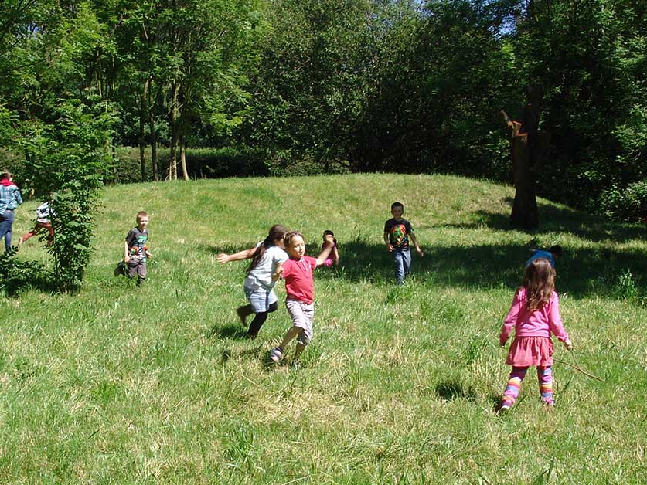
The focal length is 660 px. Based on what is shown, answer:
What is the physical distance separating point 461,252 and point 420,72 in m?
23.0

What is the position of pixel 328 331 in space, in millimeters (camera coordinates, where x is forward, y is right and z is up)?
(8502, 65, -1139)

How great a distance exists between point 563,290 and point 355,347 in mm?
5979

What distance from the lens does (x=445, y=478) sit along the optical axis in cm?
480

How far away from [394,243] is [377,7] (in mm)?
34497

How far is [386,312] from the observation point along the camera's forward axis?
9719 mm

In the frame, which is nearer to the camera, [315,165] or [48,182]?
[48,182]

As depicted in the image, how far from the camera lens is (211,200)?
24596 mm

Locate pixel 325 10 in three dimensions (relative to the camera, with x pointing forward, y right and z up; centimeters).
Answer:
(4227, 13, 1474)

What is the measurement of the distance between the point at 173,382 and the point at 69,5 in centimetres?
2710

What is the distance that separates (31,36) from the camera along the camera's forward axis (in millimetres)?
17735

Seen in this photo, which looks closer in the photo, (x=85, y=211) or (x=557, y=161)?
(x=85, y=211)

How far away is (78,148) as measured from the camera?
9714 mm

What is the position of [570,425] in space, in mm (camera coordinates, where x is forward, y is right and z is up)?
(5848, 2103, -1565)

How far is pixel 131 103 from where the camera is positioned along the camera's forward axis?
32.3 metres

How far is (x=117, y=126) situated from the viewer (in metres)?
43.4

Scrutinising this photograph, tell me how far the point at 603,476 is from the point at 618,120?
26.9m

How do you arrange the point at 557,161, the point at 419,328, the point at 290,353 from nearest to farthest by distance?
the point at 290,353 < the point at 419,328 < the point at 557,161

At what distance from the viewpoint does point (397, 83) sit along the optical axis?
37155mm

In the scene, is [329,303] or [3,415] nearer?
[3,415]

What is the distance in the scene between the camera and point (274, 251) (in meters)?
7.41

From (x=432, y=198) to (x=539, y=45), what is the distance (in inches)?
341

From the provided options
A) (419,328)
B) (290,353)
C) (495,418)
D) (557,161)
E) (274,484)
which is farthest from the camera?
(557,161)
